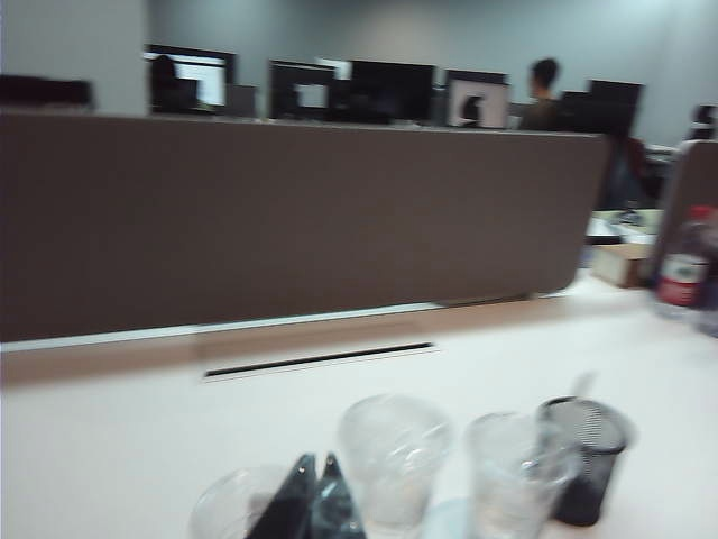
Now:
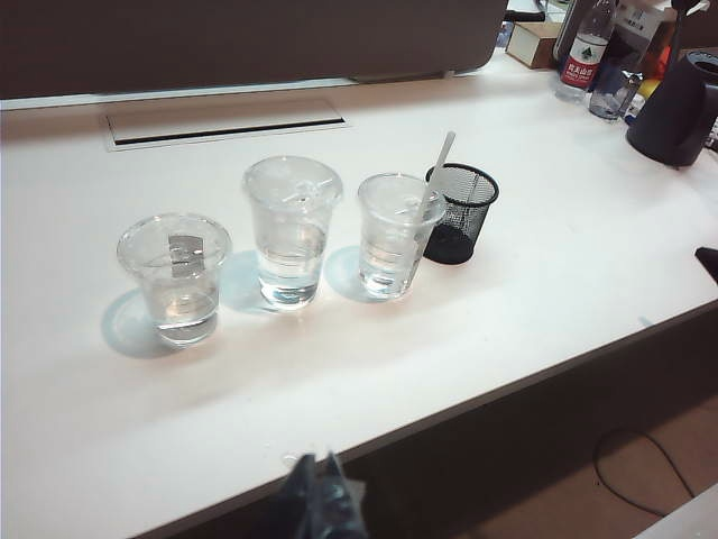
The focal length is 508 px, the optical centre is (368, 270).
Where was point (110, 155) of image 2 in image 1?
[200, 388]
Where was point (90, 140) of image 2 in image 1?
[181, 372]
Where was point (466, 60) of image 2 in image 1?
[550, 282]
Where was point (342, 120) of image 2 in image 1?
[430, 344]
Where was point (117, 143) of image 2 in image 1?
[207, 374]
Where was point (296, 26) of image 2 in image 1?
[385, 259]
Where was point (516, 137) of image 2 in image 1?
[624, 360]
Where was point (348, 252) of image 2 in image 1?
[452, 509]
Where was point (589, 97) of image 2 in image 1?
[696, 315]
